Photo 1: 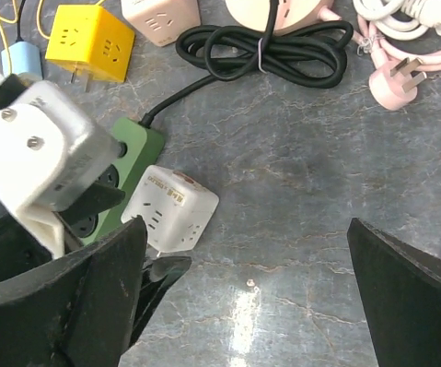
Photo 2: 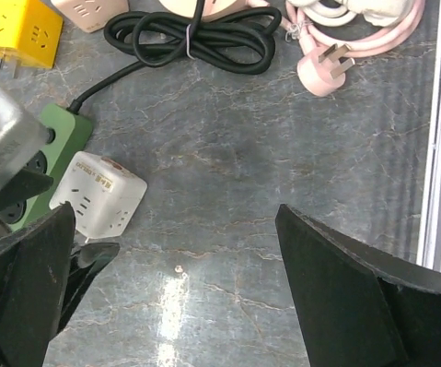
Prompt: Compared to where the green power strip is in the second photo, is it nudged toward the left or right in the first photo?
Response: right

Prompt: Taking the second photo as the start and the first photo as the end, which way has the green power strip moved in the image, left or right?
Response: right

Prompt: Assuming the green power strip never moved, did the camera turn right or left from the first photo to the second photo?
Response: right

